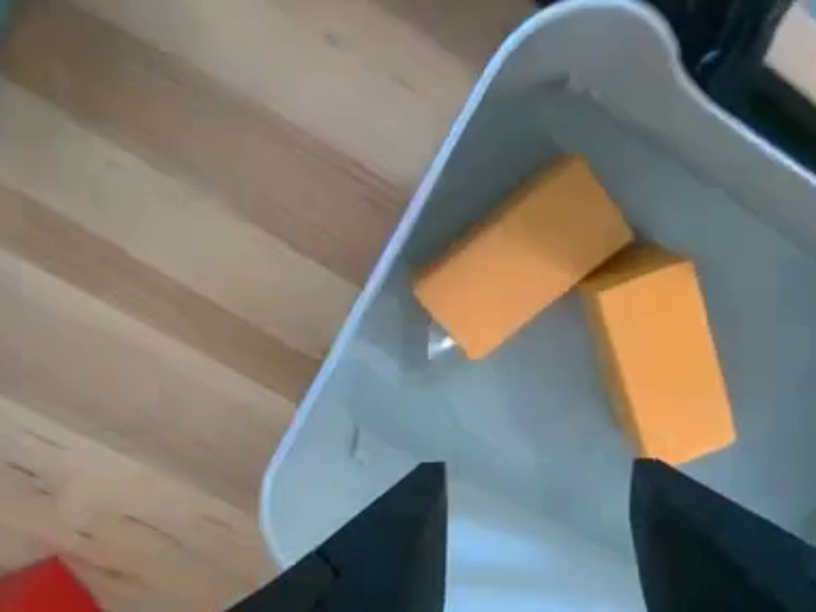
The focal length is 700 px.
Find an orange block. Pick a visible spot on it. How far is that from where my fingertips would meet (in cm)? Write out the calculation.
Where the fingertips would meet: pixel (544, 489), depth ≈ 10.9 cm
Orange block: pixel (549, 236), depth ≈ 20.3 cm
Ahead = object depth − fingertip depth = 20.3 − 10.9 = 9.4 cm
Right of the fingertips ≈ 1.1 cm
Down from the fingertips ≈ -5.8 cm
Distance = √(ahead² + right² + down²) = √(9.4² + 1.1² + (-5.8)²) = 11.1 cm
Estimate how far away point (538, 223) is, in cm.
20.1
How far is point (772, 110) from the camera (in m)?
0.196
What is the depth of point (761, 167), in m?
0.178
